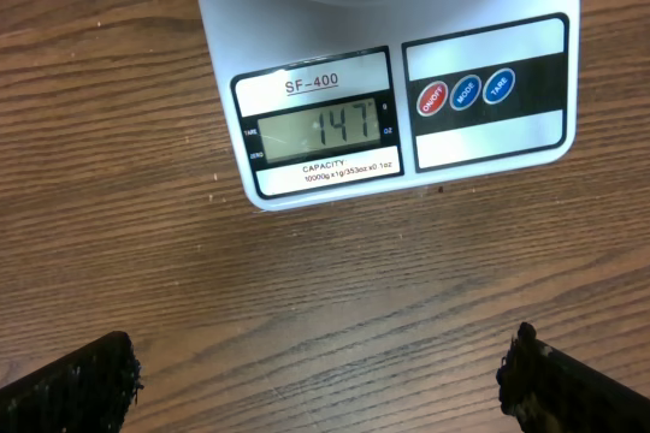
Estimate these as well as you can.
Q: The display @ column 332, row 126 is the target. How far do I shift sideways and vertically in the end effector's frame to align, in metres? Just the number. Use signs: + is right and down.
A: (0.003, -0.032)
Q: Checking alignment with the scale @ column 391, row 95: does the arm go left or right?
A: right
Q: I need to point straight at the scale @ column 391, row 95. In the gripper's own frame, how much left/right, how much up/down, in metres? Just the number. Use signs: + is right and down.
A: (0.028, -0.045)
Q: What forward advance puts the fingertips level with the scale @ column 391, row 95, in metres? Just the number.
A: 0.104
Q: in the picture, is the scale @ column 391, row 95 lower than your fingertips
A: no
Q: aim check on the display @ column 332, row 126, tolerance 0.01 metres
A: no
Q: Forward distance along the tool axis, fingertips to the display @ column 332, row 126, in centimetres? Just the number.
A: 10.2
